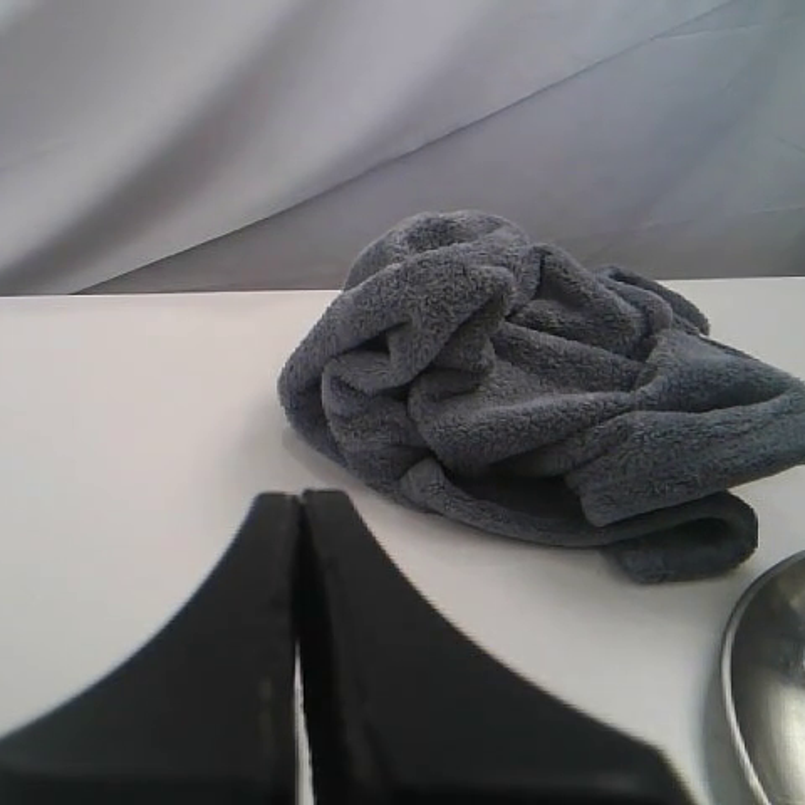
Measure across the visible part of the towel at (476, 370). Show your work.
Physical size ≈ 21.6 cm
Edge pixels: (327, 309), (745, 482)
Apparent size = √((745 - 327)² + (482 - 309)²) = 452 px
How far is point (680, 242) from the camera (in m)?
1.175
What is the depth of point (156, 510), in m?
0.441
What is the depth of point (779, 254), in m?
1.188
